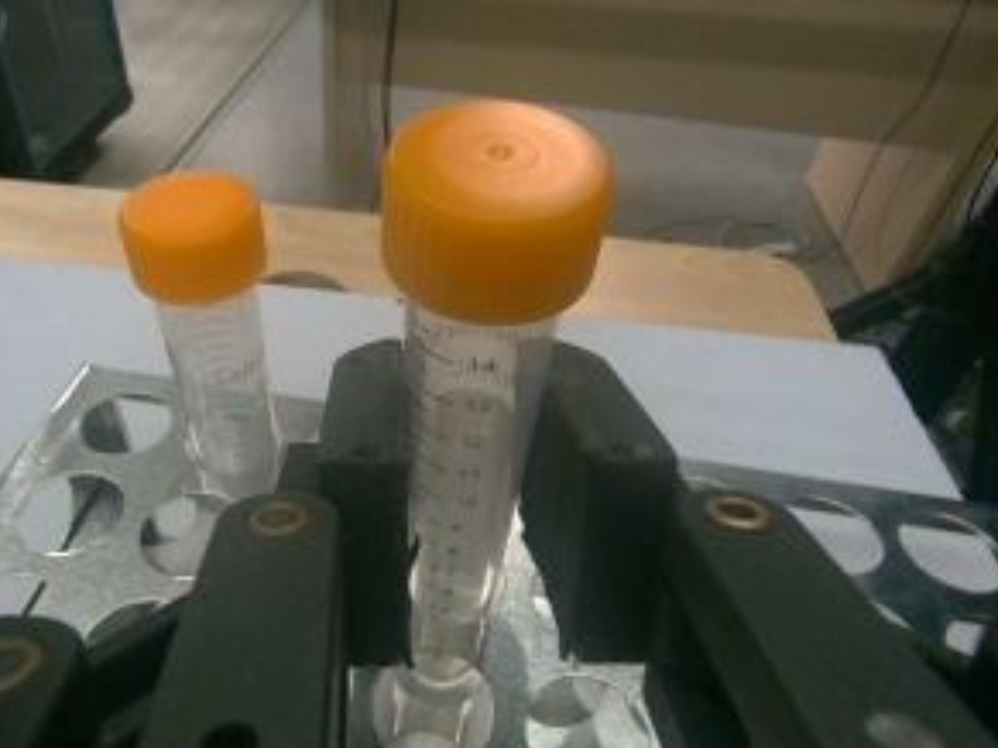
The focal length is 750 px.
**I'm about to grab the orange cap at pixel (495, 176). How wide is it? Roughly is fine.**
2 centimeters or so.

**How far are the orange cap at pixel (495, 176) and the orange-capped tube at pixel (190, 231) from each other? Roughly is fine.**
About 6 centimeters, straight-line.

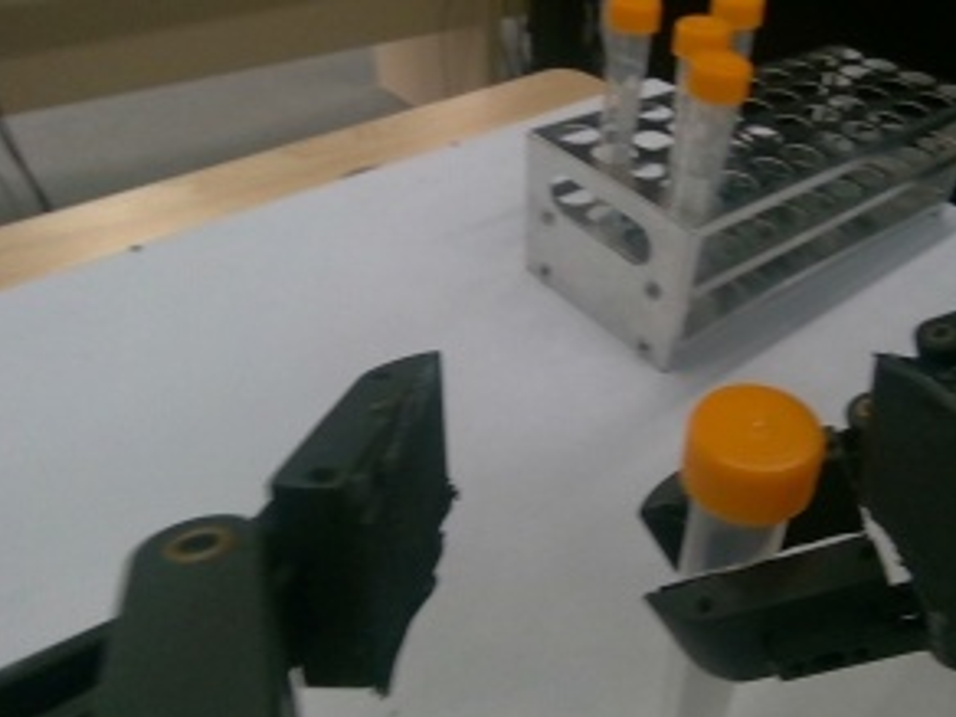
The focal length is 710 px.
**I'm about to grab the sample tube at pixel (718, 70). How wide is it? Roughly is fine.**
2 centimeters or so.

**How far are the sample tube at pixel (718, 70) and the orange cap at pixel (754, 443) from each other? Roughly is fine.**
About 17 centimeters, straight-line.

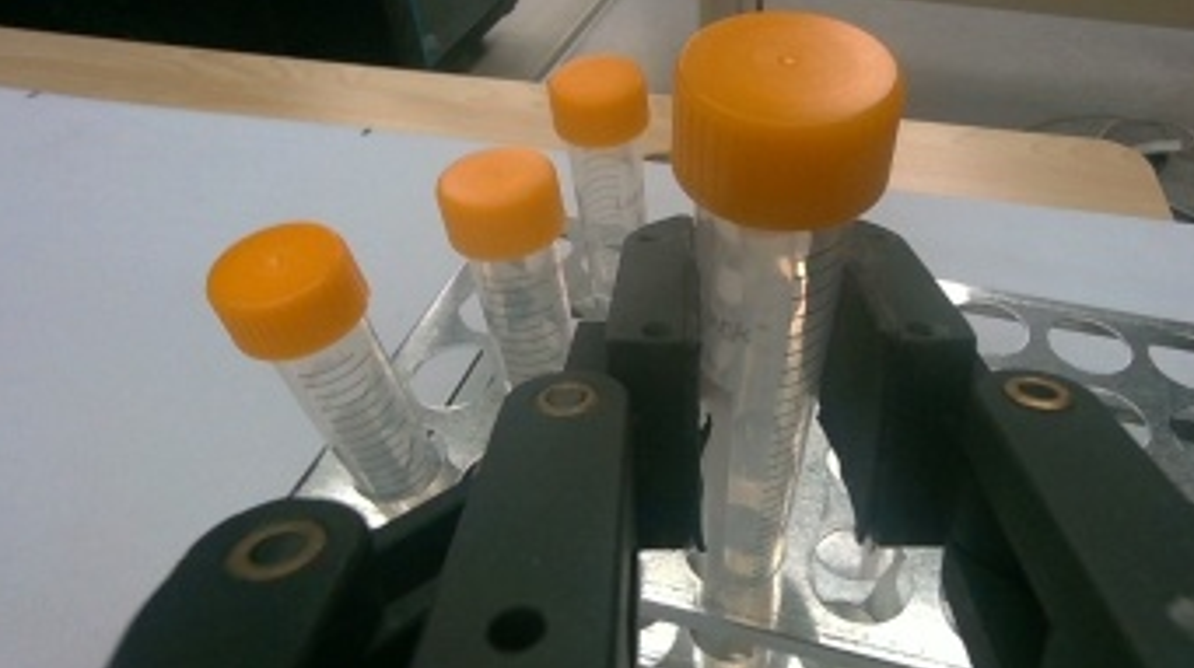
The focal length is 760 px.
**I'm about to grab the orange screw cap at pixel (498, 197). How wide is it? Roughly is fine.**
2 centimeters or so.

**How far are the orange-capped tube at pixel (288, 288) and the orange screw cap at pixel (498, 197) from each other? Roughly is fine.**
About 3 centimeters, straight-line.

